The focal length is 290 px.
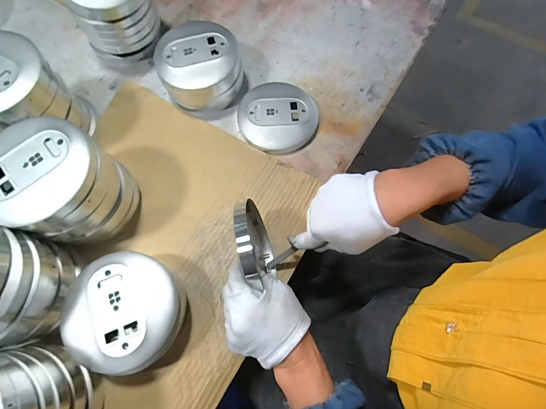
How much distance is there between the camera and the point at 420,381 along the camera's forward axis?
11.15 inches

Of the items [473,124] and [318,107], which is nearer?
[318,107]

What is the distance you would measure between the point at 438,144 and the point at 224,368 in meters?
0.37

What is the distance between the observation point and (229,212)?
1.443 feet

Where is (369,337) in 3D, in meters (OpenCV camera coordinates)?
(0.121, 0.170, 0.379)

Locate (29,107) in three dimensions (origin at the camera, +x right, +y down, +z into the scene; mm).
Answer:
(-331, -131, 373)

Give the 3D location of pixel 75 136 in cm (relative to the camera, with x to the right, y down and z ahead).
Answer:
(-23.4, -8.1, 32.7)

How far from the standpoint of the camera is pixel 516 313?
228mm

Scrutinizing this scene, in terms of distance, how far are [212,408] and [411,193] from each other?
1.154 feet

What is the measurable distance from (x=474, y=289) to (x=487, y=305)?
1.9 cm

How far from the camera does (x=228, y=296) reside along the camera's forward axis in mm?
303

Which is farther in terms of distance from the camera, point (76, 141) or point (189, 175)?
point (189, 175)

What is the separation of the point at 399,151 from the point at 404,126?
12.0 centimetres

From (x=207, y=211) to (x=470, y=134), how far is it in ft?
1.13

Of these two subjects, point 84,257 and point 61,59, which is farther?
point 61,59

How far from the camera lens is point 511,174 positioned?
0.30 meters

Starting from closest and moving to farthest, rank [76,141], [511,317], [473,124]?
[511,317], [76,141], [473,124]

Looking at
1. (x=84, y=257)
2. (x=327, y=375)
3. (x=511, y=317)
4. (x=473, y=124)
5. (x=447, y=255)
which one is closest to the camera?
(x=511, y=317)

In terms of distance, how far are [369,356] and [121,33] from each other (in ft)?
2.04

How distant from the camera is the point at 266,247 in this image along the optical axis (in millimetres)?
434

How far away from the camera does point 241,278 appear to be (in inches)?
11.81

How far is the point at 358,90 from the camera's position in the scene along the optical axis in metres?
0.54

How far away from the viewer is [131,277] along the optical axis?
1.139 ft
